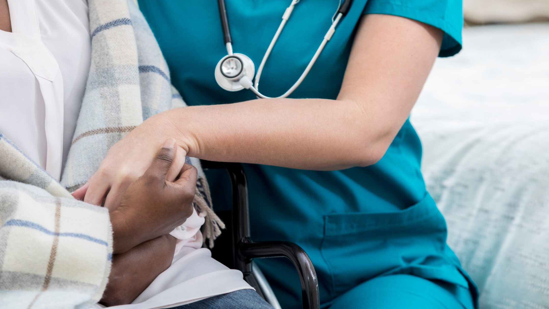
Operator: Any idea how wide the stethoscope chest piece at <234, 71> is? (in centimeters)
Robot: Approximately 4.6 cm.
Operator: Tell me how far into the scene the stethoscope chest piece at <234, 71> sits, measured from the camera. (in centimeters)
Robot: Approximately 80.4 cm.
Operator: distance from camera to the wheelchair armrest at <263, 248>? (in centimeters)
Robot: Approximately 77.2 cm.
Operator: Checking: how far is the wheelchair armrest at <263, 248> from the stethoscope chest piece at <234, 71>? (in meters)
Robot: Approximately 0.199 m.
